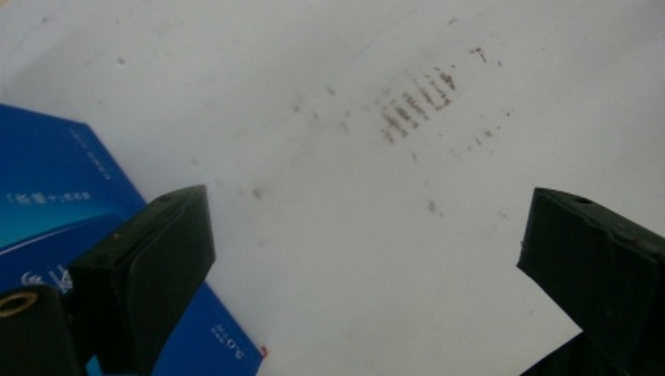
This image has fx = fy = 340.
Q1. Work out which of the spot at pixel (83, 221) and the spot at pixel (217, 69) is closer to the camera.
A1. the spot at pixel (83, 221)

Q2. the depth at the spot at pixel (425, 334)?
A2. about 286 millimetres

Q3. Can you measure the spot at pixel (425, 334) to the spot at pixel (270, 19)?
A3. about 290 millimetres

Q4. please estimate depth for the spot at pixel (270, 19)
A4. about 273 millimetres

